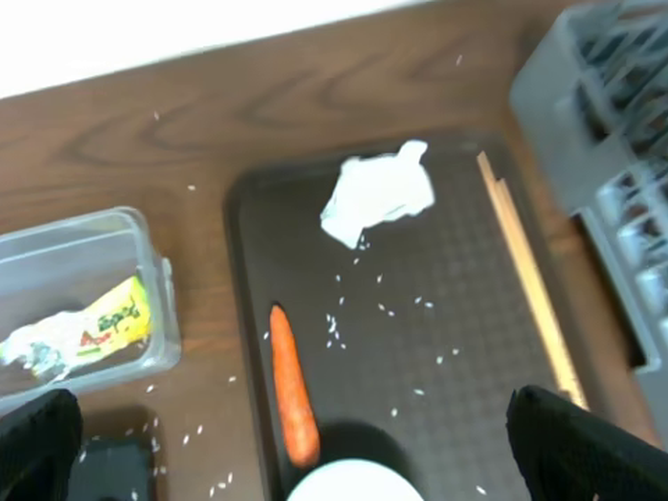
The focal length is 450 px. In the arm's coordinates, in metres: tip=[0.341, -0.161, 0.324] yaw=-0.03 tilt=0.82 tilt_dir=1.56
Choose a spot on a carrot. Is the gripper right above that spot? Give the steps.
Carrot: at (292, 383)
Where the gripper would land: (298, 419)
Offset right in the picture ≈ -0.005 m
Offset up in the picture ≈ 0.029 m
Picture right, in the arm's axes = (cos(yaw), sin(yaw)) = (cos(-0.03), sin(-0.03)) = (1.000, -0.030)
Picture up, in the arm's axes = (-sin(yaw), cos(yaw)) = (0.030, 1.000)
Move = offset right * picture right + offset up * picture up = -0.005 * (1.000, -0.030) + 0.029 * (0.030, 1.000) = (-0.004, 0.029) m
New position = tip + move = (0.341, -0.161) + (-0.004, 0.029) = (0.337, -0.132) m
Length of the move = sqrt((-0.004)^2 + 0.029^2) = 0.029 m
Lined up (within 0.02 m)? 0.029 >= 0.02, so no
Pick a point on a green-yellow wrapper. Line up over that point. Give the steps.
Green-yellow wrapper: at (77, 331)
Where the gripper would land: (298, 419)
Offset right in the picture ≈ -0.202 m
Offset up in the picture ≈ 0.073 m
Picture right, in the arm's axes = (cos(yaw), sin(yaw)) = (cos(-0.03), sin(-0.03)) = (1.000, -0.030)
Picture up, in the arm's axes = (-sin(yaw), cos(yaw)) = (0.030, 1.000)
Move = offset right * picture right + offset up * picture up = -0.202 * (1.000, -0.030) + 0.073 * (0.030, 1.000) = (-0.200, 0.079) m
New position = tip + move = (0.341, -0.161) + (-0.200, 0.079) = (0.141, -0.082) m
Length of the move = sqrt((-0.200)^2 + 0.079^2) = 0.215 m
Lined up already (within 0.02 m)? 0.215 >= 0.02, so no
